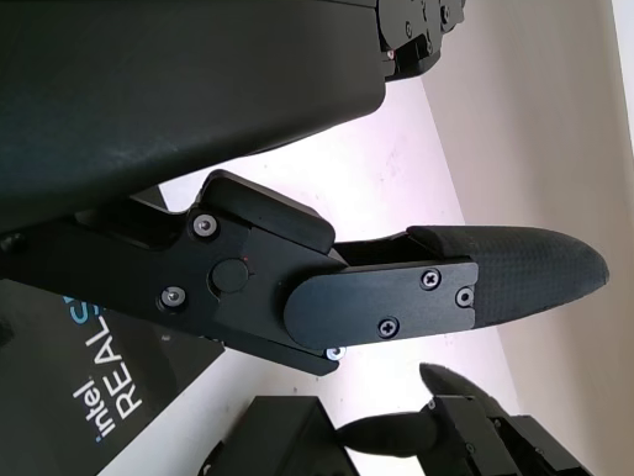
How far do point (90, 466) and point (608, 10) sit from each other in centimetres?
39.4

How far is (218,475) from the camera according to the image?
5.89 inches

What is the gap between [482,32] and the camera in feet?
1.232

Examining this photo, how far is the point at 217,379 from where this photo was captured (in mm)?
167

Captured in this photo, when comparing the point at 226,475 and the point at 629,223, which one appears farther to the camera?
the point at 629,223

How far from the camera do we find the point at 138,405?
0.359ft

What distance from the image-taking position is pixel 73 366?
0.326 feet

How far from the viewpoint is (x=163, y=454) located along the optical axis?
146mm

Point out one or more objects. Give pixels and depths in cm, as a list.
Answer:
- lid (26, 418): 9.1 cm

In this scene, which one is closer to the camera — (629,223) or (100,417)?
(100,417)

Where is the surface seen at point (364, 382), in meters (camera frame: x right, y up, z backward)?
(0.025, -0.075, -0.254)

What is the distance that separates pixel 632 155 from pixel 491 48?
0.142m

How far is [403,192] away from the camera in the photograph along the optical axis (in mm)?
316

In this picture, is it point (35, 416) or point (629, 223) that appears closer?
point (35, 416)

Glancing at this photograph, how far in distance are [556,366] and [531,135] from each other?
10.99 inches

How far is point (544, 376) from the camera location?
21.49 inches

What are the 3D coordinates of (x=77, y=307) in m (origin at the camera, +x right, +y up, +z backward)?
(-0.049, -0.014, -0.101)

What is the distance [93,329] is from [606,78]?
386 millimetres
